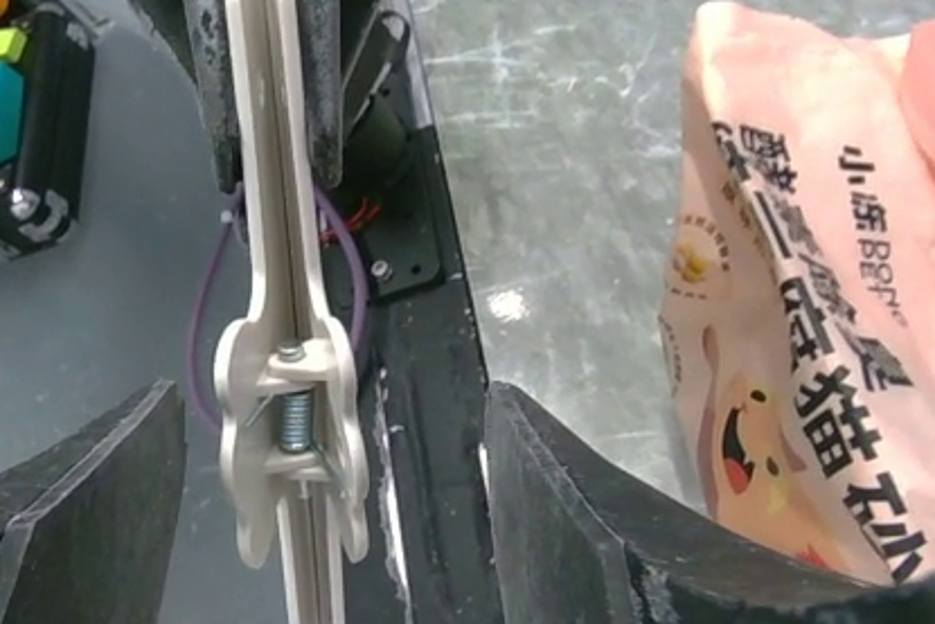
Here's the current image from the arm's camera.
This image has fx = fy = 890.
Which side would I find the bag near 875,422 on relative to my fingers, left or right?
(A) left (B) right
B
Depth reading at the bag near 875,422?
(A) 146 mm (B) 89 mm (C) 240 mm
C
